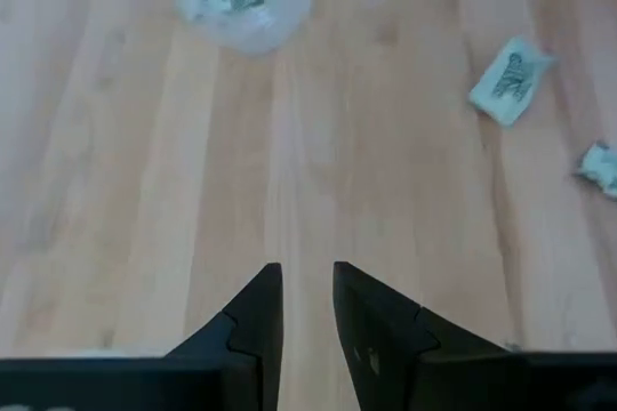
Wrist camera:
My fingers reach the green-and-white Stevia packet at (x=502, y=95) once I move fourteen centimetres right, four centimetres up and fifteen centimetres forward.
